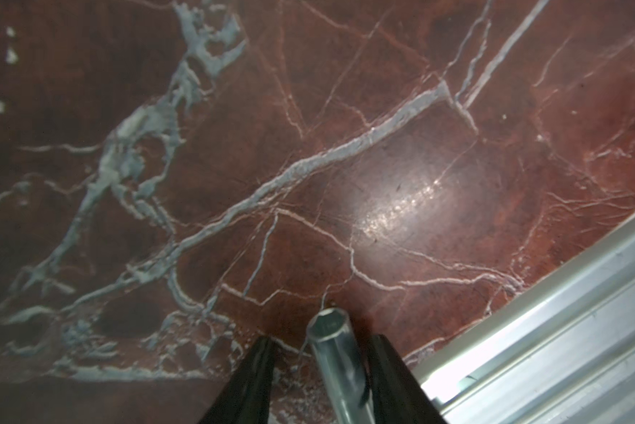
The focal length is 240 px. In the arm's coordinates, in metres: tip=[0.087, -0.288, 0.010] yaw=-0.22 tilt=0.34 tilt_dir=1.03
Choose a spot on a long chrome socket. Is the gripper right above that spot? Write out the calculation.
Long chrome socket: at (336, 362)
Spot straight below the gripper: (319, 344)
Error right in the picture: about 0.005 m
Error up in the picture: about -0.003 m
Picture right, in the arm's axes = (cos(yaw), sin(yaw)) = (cos(-0.22), sin(-0.22)) = (0.976, -0.218)
Picture up, in the arm's axes = (-sin(yaw), cos(yaw)) = (0.218, 0.976)
Move = error right * picture right + error up * picture up = 0.005 * (0.976, -0.218) + (-0.003) * (0.218, 0.976) = (0.004, -0.004) m
New position = tip + move = (0.087, -0.288) + (0.004, -0.004) = (0.091, -0.292) m
Distance to move = sqrt(0.004^2 + (-0.004)^2) = 0.006 m
Lined up (within 0.02 m)? 0.006 < 0.02, so yes
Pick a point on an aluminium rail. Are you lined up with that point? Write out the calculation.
Aluminium rail: at (573, 310)
Spot straight below the gripper: (319, 344)
Error right in the picture: about 0.115 m
Error up in the picture: about 0.005 m
Picture right, in the arm's axes = (cos(yaw), sin(yaw)) = (cos(-0.22), sin(-0.22)) = (0.976, -0.218)
Picture up, in the arm's axes = (-sin(yaw), cos(yaw)) = (0.218, 0.976)
Move = error right * picture right + error up * picture up = 0.115 * (0.976, -0.218) + 0.005 * (0.218, 0.976) = (0.113, -0.020) m
New position = tip + move = (0.087, -0.288) + (0.113, -0.020) = (0.200, -0.308) m
Distance to move = sqrt(0.113^2 + (-0.020)^2) = 0.115 m
Lined up (within 0.02 m)? 0.115 >= 0.02, so no
